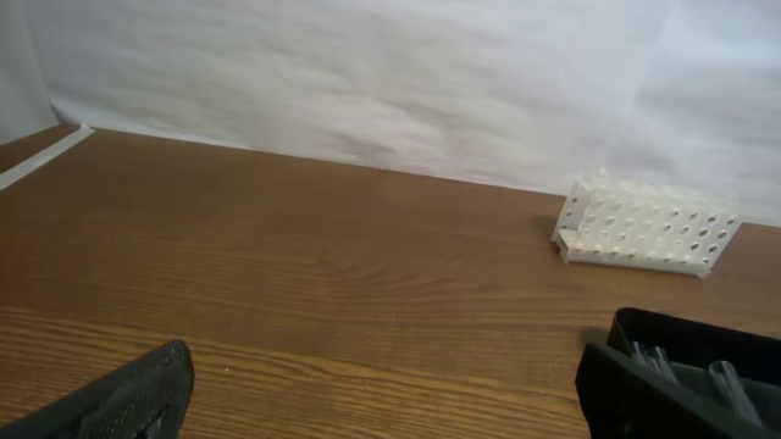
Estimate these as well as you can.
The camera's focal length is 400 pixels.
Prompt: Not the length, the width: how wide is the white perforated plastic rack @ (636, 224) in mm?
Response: 97 mm.

